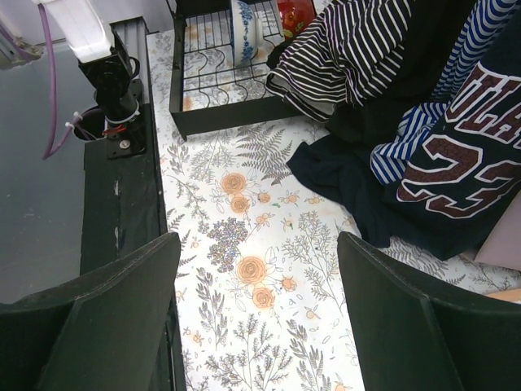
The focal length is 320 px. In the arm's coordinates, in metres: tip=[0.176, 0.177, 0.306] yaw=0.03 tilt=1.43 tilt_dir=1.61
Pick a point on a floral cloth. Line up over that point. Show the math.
Floral cloth: pixel (264, 318)
Where the gripper would land: (274, 338)
Offset right in the picture ≈ -0.011 m
Offset up in the picture ≈ 0.024 m
Picture right, in the arm's axes = (cos(yaw), sin(yaw)) = (cos(0.03), sin(0.03)) = (1.000, 0.030)
Picture up, in the arm's axes = (-sin(yaw), cos(yaw)) = (-0.030, 1.000)
Move = offset right * picture right + offset up * picture up = -0.011 * (1.000, 0.030) + 0.024 * (-0.030, 1.000) = (-0.012, 0.024) m
Goal = tip + move = (0.176, 0.177) + (-0.012, 0.024) = (0.164, 0.201) m
Distance to move = sqrt((-0.012)^2 + 0.024^2) = 0.027 m
Lined up to begin with (within 0.02 m)? 0.027 >= 0.02, so no
